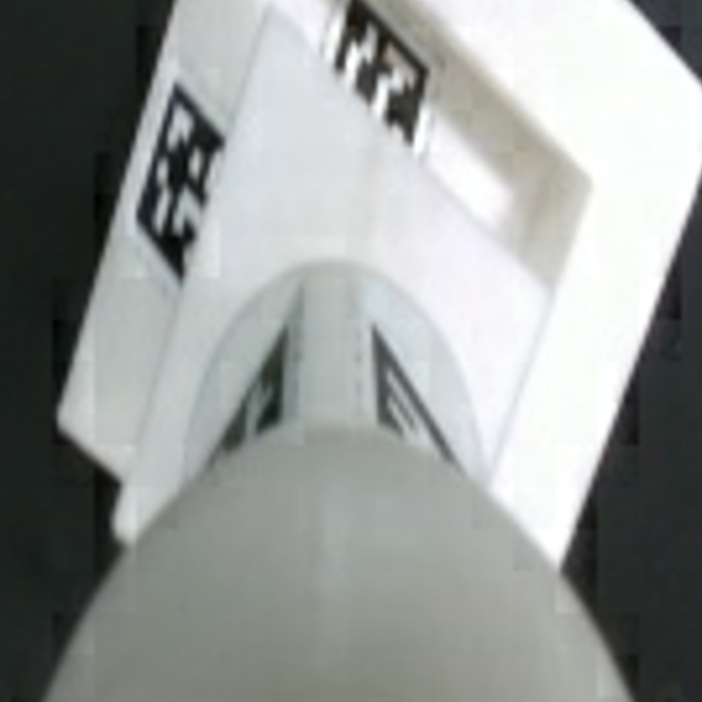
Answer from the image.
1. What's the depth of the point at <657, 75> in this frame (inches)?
7
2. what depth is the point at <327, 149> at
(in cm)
13
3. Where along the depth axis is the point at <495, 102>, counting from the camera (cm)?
19
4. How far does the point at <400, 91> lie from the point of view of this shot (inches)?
7
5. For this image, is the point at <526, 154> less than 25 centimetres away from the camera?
Yes
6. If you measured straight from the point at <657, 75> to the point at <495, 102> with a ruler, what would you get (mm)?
32
